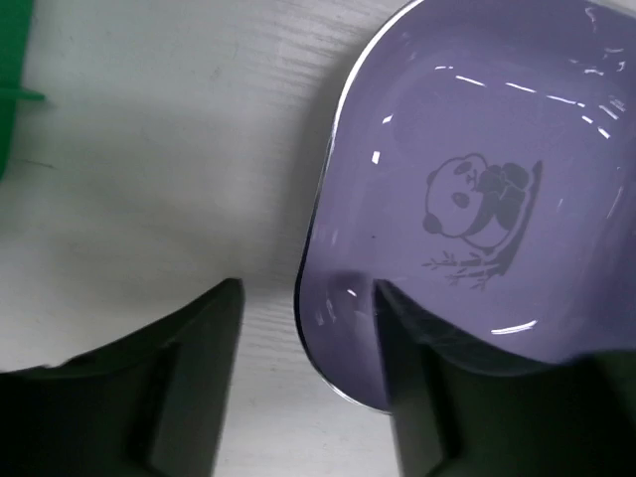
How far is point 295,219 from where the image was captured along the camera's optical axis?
0.148m

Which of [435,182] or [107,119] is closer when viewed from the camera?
[107,119]

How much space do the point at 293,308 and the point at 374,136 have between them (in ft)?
0.244

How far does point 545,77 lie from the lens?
14.6 centimetres

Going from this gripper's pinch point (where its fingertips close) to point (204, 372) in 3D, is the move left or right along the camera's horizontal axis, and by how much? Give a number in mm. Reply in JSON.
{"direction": "left", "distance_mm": 25}

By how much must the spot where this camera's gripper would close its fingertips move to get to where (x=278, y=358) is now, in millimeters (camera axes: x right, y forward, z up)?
(-12, 16, -32)

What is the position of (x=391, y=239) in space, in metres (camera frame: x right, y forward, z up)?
(0.028, 0.156, 0.002)

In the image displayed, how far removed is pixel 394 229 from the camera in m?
0.155

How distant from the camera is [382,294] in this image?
129 mm

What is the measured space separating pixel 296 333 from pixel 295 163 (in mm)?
70

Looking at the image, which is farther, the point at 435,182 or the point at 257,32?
the point at 435,182

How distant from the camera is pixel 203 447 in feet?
0.331

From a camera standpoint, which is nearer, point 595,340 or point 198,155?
point 198,155

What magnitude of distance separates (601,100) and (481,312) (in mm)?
98

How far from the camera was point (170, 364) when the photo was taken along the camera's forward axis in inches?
3.13

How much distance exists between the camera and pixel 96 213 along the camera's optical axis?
5.41 inches

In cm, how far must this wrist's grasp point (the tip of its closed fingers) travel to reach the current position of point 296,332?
2.5

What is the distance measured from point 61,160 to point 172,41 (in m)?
0.055

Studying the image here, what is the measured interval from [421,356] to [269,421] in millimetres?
119

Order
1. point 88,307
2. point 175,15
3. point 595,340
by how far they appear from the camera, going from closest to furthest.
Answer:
point 175,15, point 88,307, point 595,340

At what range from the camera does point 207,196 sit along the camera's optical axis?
0.463 feet

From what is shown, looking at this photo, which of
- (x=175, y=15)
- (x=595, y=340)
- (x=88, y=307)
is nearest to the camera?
(x=175, y=15)

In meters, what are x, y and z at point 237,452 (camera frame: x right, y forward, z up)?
(-0.038, 0.177, -0.096)

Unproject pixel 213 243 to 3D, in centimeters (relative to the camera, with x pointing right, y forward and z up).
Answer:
(-4.1, 14.7, 0.0)

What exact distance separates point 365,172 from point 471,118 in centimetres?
4.5

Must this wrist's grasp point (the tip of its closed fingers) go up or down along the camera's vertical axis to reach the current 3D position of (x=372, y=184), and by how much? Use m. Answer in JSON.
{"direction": "up", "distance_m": 0.039}

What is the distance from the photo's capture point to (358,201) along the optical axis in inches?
5.90
